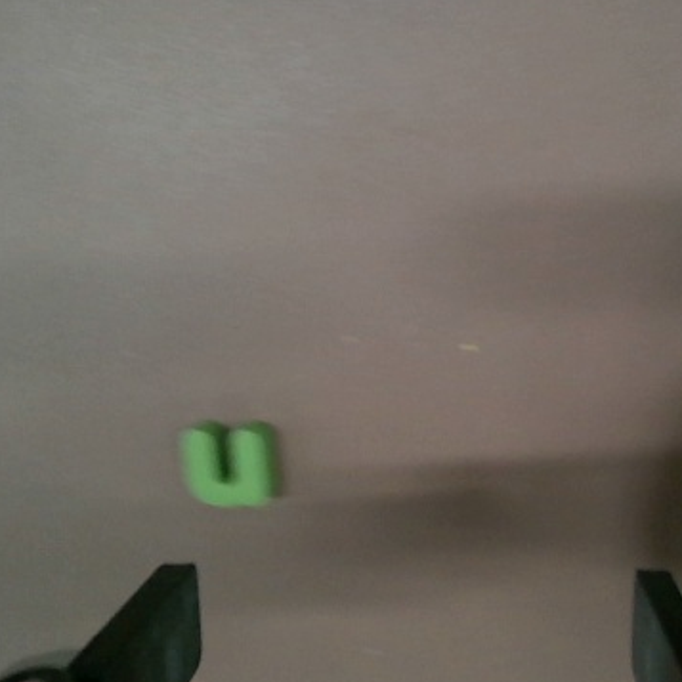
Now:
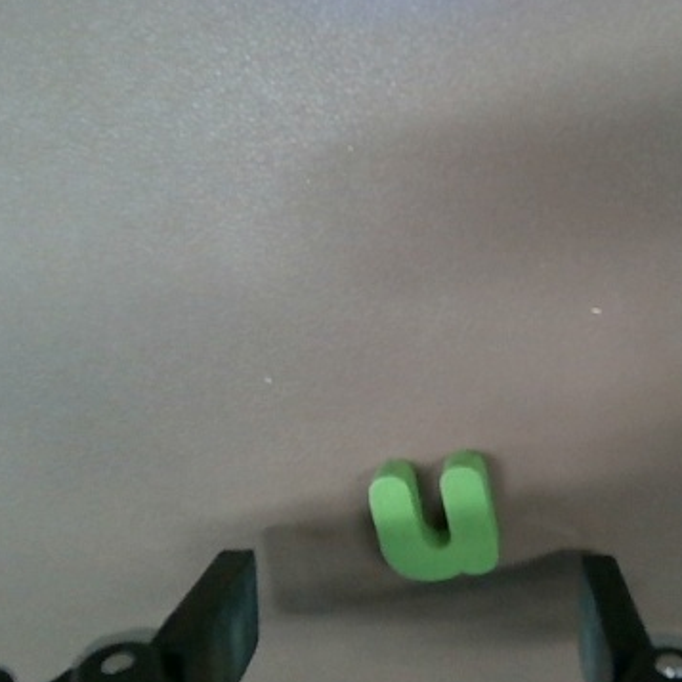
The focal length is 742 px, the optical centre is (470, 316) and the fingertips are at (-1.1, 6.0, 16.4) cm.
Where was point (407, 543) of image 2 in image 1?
[205, 478]
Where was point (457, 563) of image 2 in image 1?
[240, 497]
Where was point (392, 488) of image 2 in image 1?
[199, 438]
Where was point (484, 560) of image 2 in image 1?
[255, 496]
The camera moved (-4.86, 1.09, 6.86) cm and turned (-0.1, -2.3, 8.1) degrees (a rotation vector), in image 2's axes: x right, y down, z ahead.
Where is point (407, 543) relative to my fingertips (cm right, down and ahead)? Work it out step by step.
Match in image 1: (205, 478)
Lens distortion: small
Without the rotation = (205, 478) rotated by (0.1, 2.3, -8.1) degrees = (263, 508)
Disparity in x = 263 - 407 = -144 px
Pixels from centre = 263 - 470 = -207 px
Depth = (focal length · move right - pixels from centre · move ahead) / disparity = (742 · (-4.86) - (-207) · 6.86) / (-144) = (-3606.12 - (-1420.02)) / (-144) = -2186.1 / (-144) = 15.2 cm
Right of the camera = (x - centre x) · depth / focal length = (407 - 470) · 15.2 / 742 = -1.3 cm
Down from the camera = (y - centre y) · depth / focal length = (543 - 316) · 15.2 / 742 = 4.7 cm
Offset = (right, down, depth) - fingertips = (-1.3, 4.7, 15.2) - (-1.1, 6.0, 16.4) = (-0.2, -1.3, -1.2) cm
Would the fingertips close on that exact spot? maybe
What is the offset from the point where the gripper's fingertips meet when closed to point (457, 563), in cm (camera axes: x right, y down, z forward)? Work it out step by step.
Match in image 1: (240, 497)
Lens distortion: small
Without the rotation = (240, 497) rotated by (0.1, 2.3, -8.1) degrees = (300, 522)
Disparity in x = 300 - 457 = -157 px
Pixels from centre = 300 - 470 = -170 px
Depth = (focal length · move right - pixels from centre · move ahead) / disparity = (742 · (-4.86) - (-170) · 6.86) / (-157) = (-3606.12 - (-1166.2)) / (-157) = -2439.92 / (-157) = 15.5 cm
Right of the camera = (x - centre x) · depth / focal length = (457 - 470) · 15.5 / 742 = -0.3 cm
Down from the camera = (y - centre y) · depth / focal length = (563 - 316) · 15.5 / 742 = 5.2 cm
Offset = (right, down, depth) - fingertips = (-0.3, 5.2, 15.5) - (-1.1, 6.0, 16.4) = (0.8, -0.8, -0.9) cm
Would the fingertips close on that exact spot? yes
